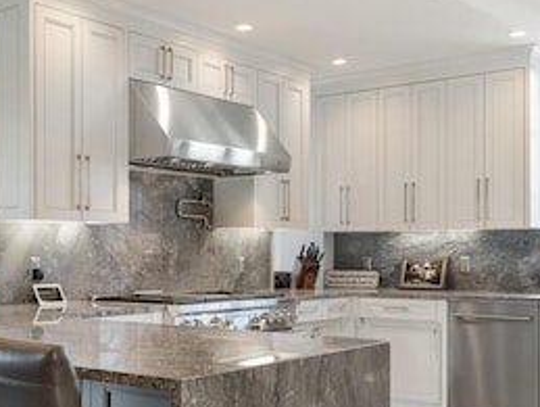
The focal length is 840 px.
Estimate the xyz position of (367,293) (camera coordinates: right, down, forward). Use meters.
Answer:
(0.68, 0.65, 6.16)

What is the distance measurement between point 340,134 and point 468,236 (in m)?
1.23

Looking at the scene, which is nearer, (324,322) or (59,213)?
(59,213)

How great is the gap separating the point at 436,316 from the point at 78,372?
13.7ft

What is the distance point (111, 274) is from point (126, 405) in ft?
8.60

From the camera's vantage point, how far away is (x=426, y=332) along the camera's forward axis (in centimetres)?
585

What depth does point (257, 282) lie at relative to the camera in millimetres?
6256

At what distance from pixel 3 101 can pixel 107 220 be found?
85cm

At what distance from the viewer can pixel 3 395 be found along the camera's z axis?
1.78 meters

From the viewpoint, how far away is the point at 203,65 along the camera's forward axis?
17.2 ft

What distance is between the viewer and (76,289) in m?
4.71

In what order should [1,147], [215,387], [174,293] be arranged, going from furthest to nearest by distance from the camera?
[174,293]
[1,147]
[215,387]

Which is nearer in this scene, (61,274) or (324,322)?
(61,274)

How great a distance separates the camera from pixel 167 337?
8.87 ft

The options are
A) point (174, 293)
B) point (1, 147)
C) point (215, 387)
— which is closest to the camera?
point (215, 387)

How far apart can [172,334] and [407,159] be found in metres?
3.93

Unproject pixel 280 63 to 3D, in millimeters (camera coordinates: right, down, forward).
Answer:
(53, -966, 5974)

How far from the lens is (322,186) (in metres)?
6.77

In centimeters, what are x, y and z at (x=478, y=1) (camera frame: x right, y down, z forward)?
(111, -109, 488)

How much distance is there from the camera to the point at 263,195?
5.86 metres

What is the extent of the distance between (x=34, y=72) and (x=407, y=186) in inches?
126

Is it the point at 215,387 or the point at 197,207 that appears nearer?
the point at 215,387

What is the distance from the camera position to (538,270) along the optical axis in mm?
6245
